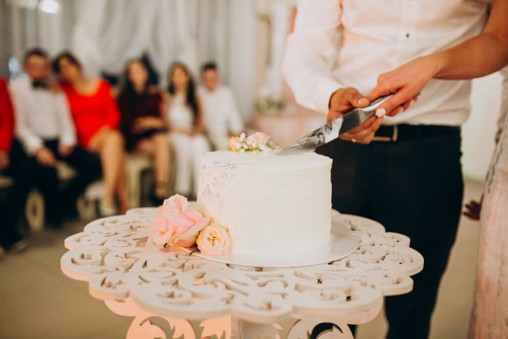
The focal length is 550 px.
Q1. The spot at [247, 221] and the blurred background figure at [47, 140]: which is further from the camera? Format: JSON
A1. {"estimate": "blurred background figure at [47, 140]"}

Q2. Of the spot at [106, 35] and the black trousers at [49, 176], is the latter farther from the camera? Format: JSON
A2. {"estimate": false}

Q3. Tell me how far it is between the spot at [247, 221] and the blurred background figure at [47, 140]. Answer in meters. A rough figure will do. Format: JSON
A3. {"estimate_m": 2.6}

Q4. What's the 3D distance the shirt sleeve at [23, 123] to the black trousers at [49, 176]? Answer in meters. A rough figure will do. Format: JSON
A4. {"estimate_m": 0.4}

